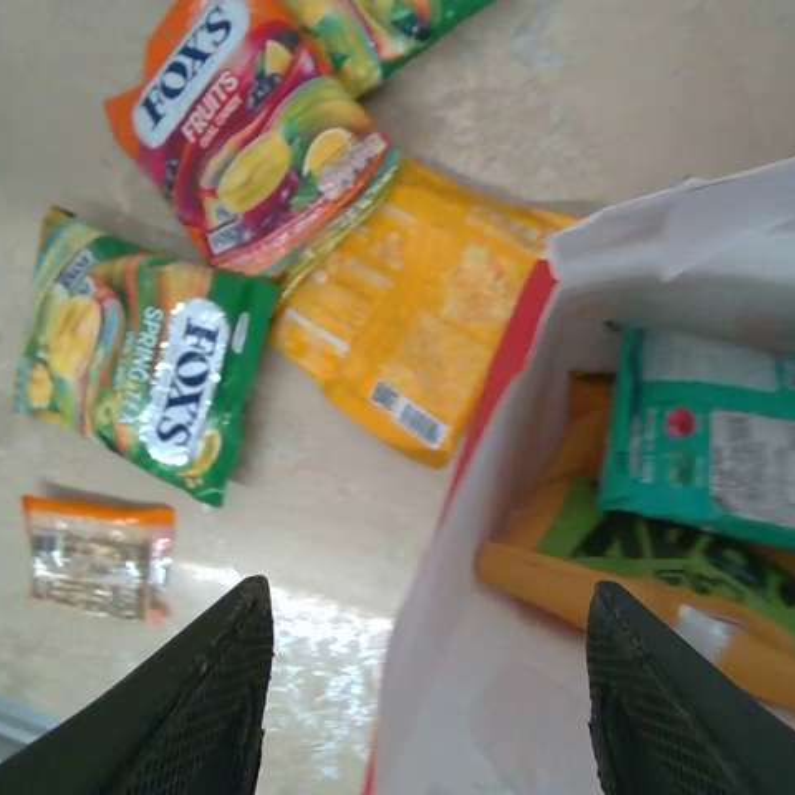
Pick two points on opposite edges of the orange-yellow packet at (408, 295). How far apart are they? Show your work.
Physical size ≈ 13.9 cm
Opposite edges: (348, 414), (463, 187)
Size in the image = sqrt((463 - 348)^2 + (414 - 187)^2) = 254 px
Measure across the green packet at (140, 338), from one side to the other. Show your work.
Physical size ≈ 12.0 cm
Opposite edges: (104, 445), (169, 257)
Size in the image = sqrt((169 - 104)^2 + (445 - 257)^2) = 199 px
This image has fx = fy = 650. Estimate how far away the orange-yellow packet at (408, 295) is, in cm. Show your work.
Distance from the camera = focal length * physical size / size in the image = 650 * 13.9 / 254 = 35.6 cm
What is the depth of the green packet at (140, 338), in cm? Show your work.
Distance from the camera = focal length * physical size / size in the image = 650 * 12.0 / 199 = 39.2 cm
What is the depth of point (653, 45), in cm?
33.5
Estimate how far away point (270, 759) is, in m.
0.41
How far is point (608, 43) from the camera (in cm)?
33.9
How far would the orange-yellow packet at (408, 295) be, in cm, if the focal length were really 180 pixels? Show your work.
Distance from the camera = focal length * physical size / size in the image = 180 * 13.9 / 254 = 9.9 cm
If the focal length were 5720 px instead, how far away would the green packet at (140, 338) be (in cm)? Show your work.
Distance from the camera = focal length * physical size / size in the image = 5720 * 12.0 / 199 = 344.9 cm
